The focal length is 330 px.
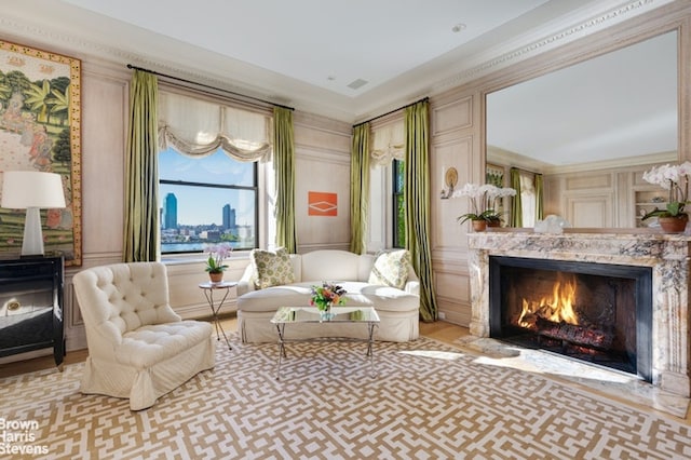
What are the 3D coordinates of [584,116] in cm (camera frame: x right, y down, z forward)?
(222, -106, 307)

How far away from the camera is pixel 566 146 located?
127 inches

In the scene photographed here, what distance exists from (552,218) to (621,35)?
65.2 inches

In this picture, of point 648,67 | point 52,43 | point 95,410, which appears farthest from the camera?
point 52,43

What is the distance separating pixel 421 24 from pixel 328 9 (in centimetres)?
90

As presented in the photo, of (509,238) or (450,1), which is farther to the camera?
(509,238)

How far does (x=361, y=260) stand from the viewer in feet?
15.6

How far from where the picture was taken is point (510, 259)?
3600mm

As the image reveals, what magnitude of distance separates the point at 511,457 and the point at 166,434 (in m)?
2.03

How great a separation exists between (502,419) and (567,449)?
374 mm

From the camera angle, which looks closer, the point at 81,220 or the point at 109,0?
the point at 109,0

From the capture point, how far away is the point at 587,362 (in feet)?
10.0

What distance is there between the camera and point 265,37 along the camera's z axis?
339cm

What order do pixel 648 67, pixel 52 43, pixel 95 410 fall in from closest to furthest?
pixel 95 410
pixel 648 67
pixel 52 43

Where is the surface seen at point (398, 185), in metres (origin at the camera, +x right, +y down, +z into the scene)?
(0.92, -0.77, 5.70)

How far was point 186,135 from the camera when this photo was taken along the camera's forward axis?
410cm

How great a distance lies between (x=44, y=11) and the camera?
300cm

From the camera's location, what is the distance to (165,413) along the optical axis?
2.28 metres

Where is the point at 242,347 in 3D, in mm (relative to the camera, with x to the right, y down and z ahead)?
(-1098, 1248, 3520)

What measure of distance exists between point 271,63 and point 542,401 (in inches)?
168

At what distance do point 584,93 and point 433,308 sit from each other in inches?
113

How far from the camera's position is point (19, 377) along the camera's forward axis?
2.84 meters

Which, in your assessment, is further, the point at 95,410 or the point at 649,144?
the point at 649,144
